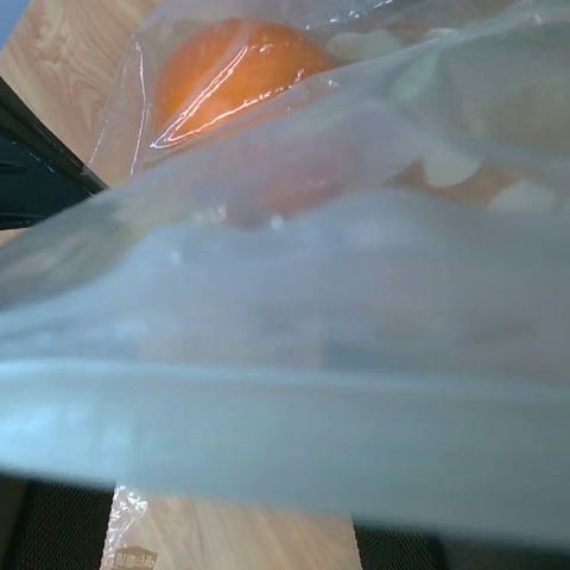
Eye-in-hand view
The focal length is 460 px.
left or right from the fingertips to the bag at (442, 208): right
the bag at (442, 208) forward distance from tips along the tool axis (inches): 1.9
